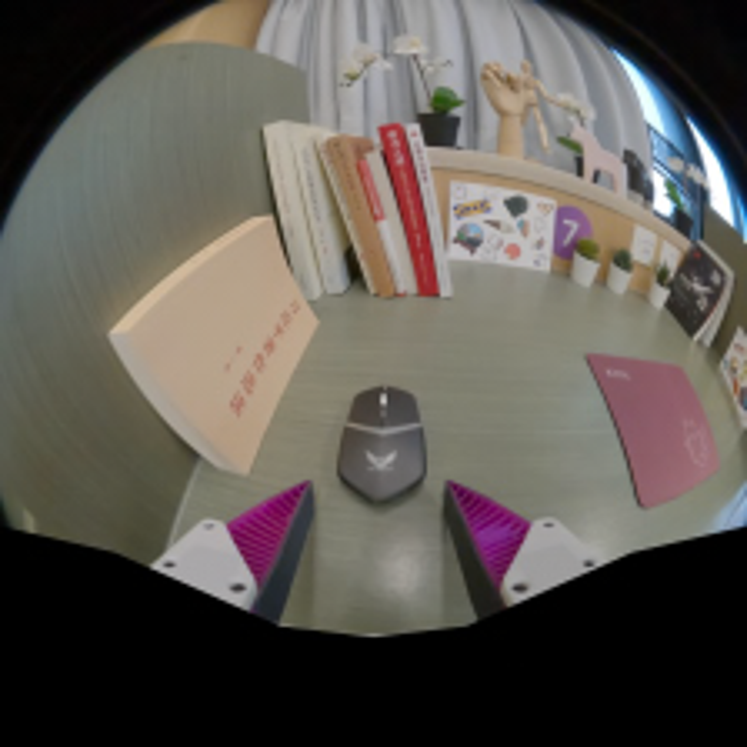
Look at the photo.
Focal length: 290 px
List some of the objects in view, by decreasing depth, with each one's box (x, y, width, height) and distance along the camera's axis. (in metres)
- sticker sheet: [447, 180, 110, 93], 0.455 m
- small potted plant: [570, 237, 30, 50], 0.415 m
- white book: [290, 123, 60, 170], 0.352 m
- white book: [367, 150, 50, 143], 0.288 m
- brown book: [327, 133, 70, 164], 0.268 m
- white book: [407, 123, 47, 174], 0.253 m
- red book: [377, 123, 63, 174], 0.253 m
- white book: [263, 120, 60, 180], 0.249 m
- beige book: [110, 217, 207, 257], 0.202 m
- black computer mouse: [337, 387, 90, 113], 0.198 m

